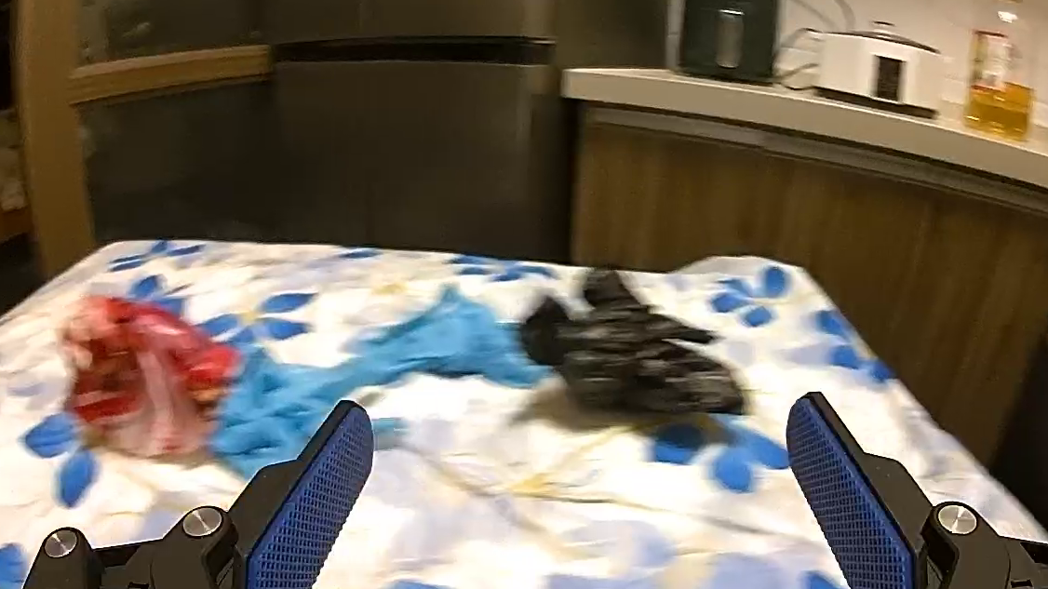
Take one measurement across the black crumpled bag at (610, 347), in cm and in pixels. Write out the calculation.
True size ≈ 10.5 cm
Opposite edges: (541, 302), (715, 416)
Size in the image = sqrt((715 - 541)^2 + (416 - 302)^2) = 208 px
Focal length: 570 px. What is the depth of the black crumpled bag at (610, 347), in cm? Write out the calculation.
Distance from the camera = focal length * true size / size in the image = 570 * 10.5 / 208 = 28.8 cm
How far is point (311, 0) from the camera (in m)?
0.998
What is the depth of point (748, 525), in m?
0.228
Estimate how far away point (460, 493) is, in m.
0.237
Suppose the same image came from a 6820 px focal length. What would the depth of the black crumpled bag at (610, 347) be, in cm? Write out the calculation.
Distance from the camera = focal length * true size / size in the image = 6820 * 10.5 / 208 = 344.3 cm
